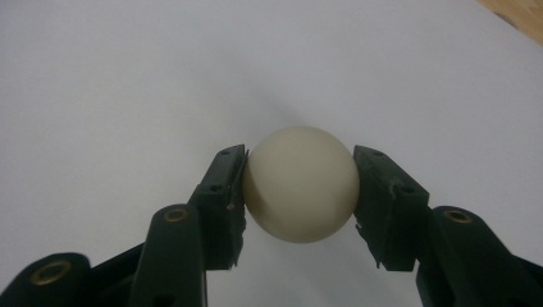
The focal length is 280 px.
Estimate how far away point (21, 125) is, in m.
0.209
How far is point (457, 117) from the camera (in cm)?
24.4
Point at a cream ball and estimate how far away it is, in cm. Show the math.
Position in the image: (299, 184)
Opposite edges: (243, 184), (359, 184)
Size in pixels = 359 - 243 = 116 px
True size: about 3.7 cm
Depth = focal length * true size / size in pixels = 280 * 3.7 / 116 = 8.9 cm
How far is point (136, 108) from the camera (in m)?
0.221
